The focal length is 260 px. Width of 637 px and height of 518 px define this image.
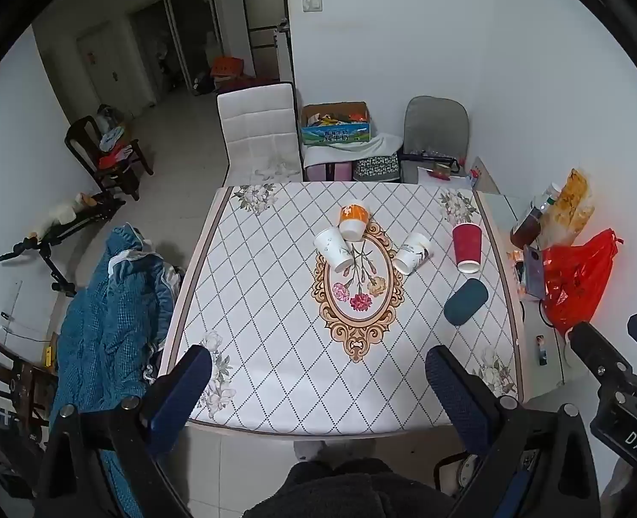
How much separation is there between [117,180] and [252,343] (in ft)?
7.456

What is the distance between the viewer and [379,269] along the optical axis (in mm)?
622

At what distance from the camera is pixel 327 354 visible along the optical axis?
0.517m

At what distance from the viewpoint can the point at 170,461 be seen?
853 millimetres

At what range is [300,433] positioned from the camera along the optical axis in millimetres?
434

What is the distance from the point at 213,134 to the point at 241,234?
2.369 m

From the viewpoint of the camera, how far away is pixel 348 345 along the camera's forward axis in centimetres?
52.5

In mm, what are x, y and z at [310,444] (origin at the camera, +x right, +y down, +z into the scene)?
(-34, 797, 920)

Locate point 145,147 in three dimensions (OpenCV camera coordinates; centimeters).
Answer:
(-216.2, -142.3, 252.7)

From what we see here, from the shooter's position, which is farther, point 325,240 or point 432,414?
point 325,240

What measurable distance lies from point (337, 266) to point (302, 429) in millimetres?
361

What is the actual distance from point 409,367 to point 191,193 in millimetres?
2043

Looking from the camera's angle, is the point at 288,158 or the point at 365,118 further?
the point at 288,158

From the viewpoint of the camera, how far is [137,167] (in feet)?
7.261

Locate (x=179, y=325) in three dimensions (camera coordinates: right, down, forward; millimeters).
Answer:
(-340, 160, 559)

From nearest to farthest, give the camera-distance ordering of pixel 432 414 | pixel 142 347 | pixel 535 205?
pixel 432 414
pixel 535 205
pixel 142 347

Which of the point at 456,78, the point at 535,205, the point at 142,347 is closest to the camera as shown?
the point at 535,205

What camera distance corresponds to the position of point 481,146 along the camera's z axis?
3.655 feet

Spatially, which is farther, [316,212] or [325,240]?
[316,212]

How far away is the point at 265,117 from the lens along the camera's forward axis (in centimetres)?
118.7

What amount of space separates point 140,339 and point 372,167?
1325mm

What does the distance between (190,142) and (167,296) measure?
216.1 cm

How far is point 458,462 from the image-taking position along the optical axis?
0.812 meters
